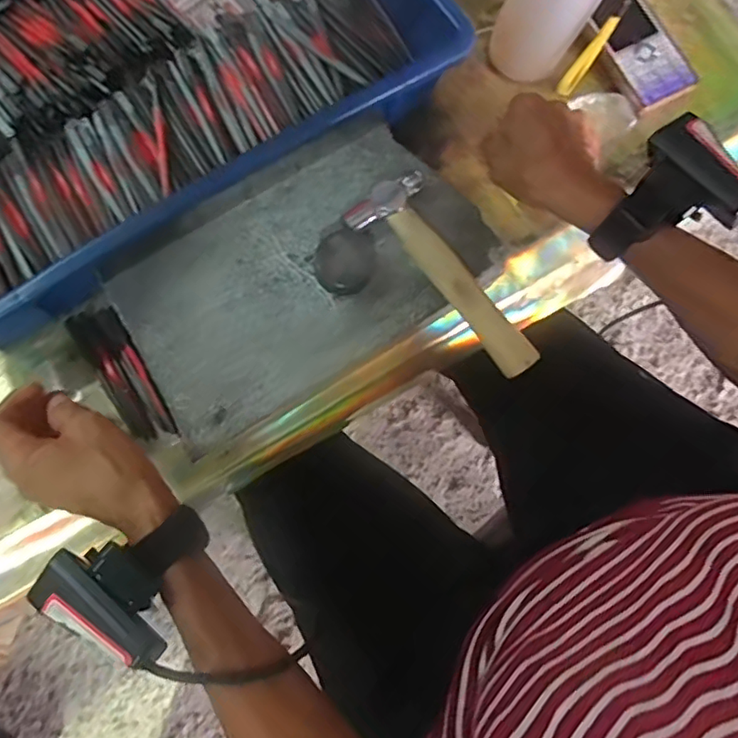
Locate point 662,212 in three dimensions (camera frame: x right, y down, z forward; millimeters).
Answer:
(174, -96, 367)

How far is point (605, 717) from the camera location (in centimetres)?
25.4

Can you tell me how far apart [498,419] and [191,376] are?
0.944ft

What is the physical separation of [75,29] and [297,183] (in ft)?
0.728

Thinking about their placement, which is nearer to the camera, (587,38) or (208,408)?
(208,408)

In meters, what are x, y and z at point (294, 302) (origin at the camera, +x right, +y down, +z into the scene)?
(-0.051, -0.044, 0.368)

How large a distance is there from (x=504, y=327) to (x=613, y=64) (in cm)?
26.8

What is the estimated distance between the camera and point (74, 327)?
398mm

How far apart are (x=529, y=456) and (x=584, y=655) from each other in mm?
235

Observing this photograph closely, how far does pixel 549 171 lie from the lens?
0.396m

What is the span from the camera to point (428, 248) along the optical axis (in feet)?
1.233

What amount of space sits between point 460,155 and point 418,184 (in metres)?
0.112

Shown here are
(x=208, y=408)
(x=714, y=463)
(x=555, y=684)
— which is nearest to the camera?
(x=555, y=684)

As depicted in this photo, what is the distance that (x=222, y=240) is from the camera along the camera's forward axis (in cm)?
36.9

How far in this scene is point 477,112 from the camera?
18.77 inches

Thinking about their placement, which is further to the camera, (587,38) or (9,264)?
(587,38)

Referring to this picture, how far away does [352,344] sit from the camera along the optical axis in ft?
1.219

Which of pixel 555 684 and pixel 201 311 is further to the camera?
pixel 201 311

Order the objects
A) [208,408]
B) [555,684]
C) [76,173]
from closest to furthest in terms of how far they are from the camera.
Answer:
[555,684], [208,408], [76,173]

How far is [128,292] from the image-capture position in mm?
353

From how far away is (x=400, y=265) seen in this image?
15.34 inches

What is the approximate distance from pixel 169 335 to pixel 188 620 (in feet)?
0.556

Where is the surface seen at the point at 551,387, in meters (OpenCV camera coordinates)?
(0.154, 0.015, 0.517)
